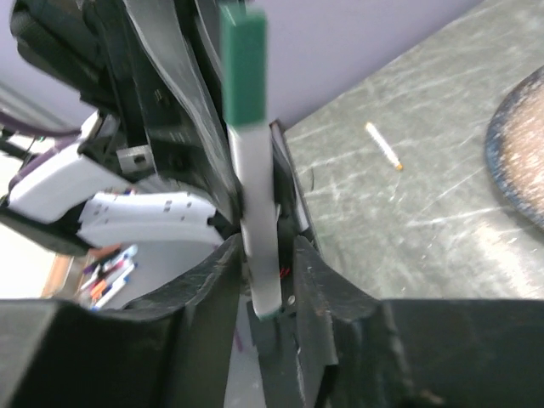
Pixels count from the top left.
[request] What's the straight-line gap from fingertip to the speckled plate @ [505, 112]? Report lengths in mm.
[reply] I estimate 395 mm.
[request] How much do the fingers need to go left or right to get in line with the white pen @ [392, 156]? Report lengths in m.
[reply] About 0.167 m right.
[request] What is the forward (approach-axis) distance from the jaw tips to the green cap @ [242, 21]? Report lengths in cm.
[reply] 2.0 cm ahead.
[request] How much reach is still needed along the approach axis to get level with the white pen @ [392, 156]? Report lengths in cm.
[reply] Roughly 27.7 cm.
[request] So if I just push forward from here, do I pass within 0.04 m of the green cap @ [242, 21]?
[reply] no
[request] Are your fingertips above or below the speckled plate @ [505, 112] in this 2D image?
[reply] In the 2D image, the fingertips are below the speckled plate @ [505, 112].
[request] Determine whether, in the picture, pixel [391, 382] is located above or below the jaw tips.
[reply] In the picture, pixel [391, 382] is below the jaw tips.
